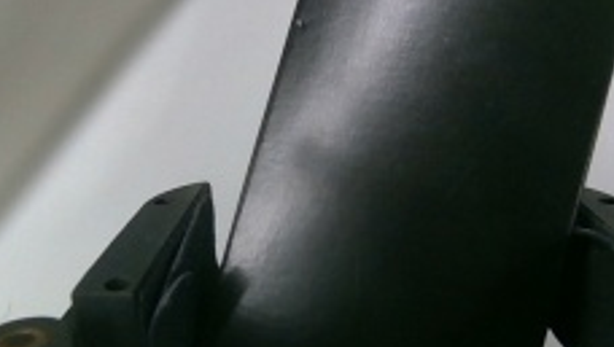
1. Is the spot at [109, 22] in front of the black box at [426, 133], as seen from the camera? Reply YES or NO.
NO
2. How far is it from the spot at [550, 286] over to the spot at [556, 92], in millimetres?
roughly 27 millimetres
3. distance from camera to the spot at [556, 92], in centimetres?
roughly 8.2 centimetres
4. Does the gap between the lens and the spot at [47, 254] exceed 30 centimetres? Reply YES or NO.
NO
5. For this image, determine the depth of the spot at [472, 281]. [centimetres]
roughly 8.0 centimetres
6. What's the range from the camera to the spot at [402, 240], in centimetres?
roughly 8.1 centimetres
